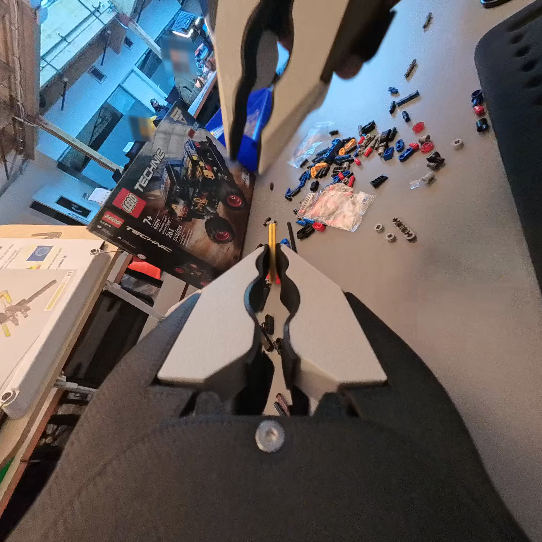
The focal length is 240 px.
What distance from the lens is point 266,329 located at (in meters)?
0.27

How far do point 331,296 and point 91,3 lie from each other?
8001 mm

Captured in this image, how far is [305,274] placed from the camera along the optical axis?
10.6 cm

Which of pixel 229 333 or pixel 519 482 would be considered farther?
pixel 519 482

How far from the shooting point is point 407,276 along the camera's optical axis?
19.2 cm

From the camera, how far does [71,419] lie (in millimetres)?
1521

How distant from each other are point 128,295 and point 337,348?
41.4 centimetres

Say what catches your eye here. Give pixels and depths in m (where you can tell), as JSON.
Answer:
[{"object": "open instruction booklet", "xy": [31, 298], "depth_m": 0.307}, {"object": "grey table", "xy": [417, 295], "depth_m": 0.180}, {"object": "clear plastic bag", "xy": [336, 207]}, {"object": "thin yellow axle", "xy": [272, 253], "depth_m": 0.131}]

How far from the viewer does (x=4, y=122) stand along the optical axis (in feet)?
15.79

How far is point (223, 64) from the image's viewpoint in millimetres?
136

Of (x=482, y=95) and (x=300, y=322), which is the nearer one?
(x=300, y=322)

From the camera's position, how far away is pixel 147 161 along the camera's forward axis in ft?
1.06

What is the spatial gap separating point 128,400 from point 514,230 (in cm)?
22.9

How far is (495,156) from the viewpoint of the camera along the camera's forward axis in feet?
0.61

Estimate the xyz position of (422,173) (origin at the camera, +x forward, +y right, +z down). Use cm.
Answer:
(22.5, 14.6, -9.3)

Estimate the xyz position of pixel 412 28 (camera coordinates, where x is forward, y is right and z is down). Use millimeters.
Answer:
(343, 207, -351)

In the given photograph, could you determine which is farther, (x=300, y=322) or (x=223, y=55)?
(x=223, y=55)

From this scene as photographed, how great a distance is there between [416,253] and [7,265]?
51.6cm
